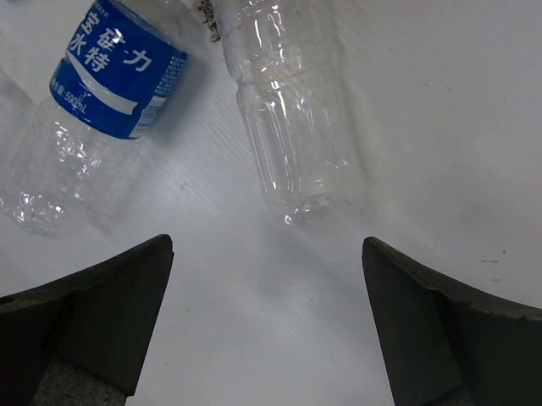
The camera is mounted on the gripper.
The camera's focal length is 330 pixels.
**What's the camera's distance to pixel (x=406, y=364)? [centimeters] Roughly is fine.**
10 centimeters.

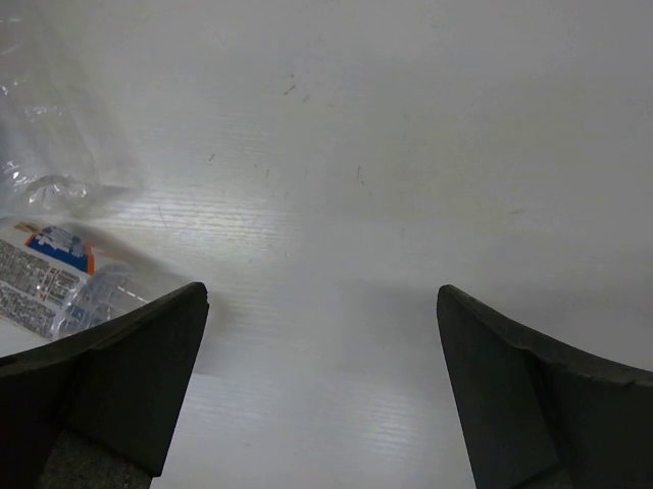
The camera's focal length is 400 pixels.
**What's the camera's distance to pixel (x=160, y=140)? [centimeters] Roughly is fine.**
32 centimeters.

